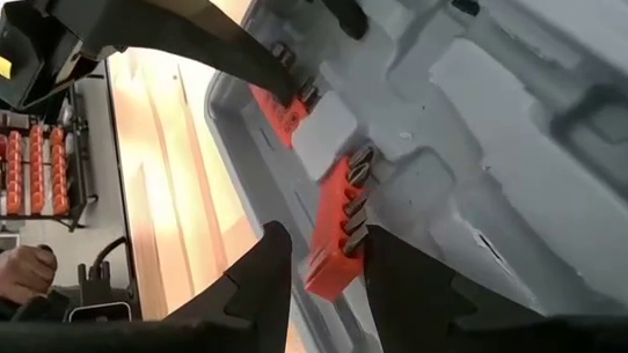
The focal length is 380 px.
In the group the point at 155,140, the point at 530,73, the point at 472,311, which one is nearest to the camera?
the point at 472,311

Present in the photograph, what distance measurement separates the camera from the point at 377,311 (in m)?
0.094

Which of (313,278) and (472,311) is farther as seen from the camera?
(313,278)

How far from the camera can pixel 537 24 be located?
0.096 meters

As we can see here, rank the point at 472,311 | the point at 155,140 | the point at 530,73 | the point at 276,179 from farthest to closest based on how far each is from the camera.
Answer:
the point at 155,140
the point at 276,179
the point at 530,73
the point at 472,311

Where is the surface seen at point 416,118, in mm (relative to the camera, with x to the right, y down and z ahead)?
(31, -17, 116)

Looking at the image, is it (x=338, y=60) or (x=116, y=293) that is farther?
(x=116, y=293)

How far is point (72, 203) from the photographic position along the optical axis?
2.543m

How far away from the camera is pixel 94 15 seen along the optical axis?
0.362 feet

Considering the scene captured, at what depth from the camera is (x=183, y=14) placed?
0.395 ft

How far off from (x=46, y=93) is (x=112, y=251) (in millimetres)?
226

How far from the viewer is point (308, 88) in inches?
5.53

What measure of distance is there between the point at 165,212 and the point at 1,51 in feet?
0.546

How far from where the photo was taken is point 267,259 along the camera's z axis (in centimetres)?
8.0

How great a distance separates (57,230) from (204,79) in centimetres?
289.6

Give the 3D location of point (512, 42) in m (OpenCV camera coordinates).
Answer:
(0.051, -0.035, 0.099)

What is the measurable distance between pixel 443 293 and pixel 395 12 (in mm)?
90

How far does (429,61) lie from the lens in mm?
114

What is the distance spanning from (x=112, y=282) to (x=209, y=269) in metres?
0.140

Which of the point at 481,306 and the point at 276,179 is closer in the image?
the point at 481,306

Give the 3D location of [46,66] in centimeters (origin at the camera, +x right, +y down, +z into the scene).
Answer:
(-9.2, -3.8, 12.3)

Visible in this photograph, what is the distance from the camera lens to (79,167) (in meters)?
2.610

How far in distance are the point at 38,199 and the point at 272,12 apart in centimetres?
293.3
